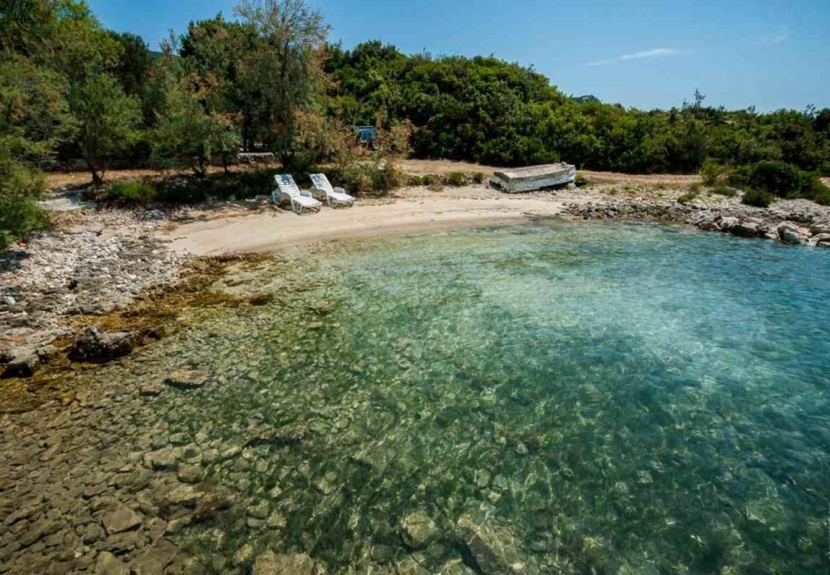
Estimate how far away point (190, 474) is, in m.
5.270
